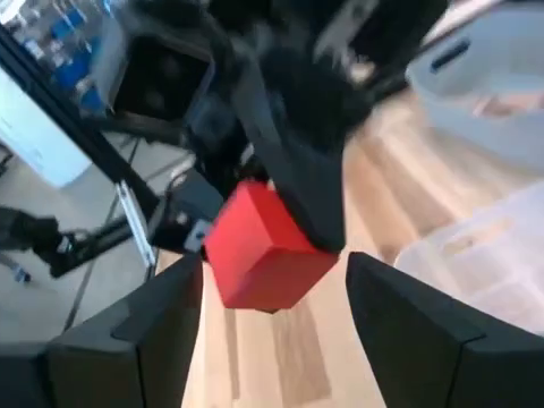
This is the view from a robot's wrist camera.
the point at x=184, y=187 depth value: 0.173 m
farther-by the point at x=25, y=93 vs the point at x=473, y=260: 0.161 m
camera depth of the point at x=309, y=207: 0.113 m
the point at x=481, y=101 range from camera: 0.474 m
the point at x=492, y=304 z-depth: 0.306 m
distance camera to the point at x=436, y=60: 0.480 m
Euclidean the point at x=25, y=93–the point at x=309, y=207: 0.561 m
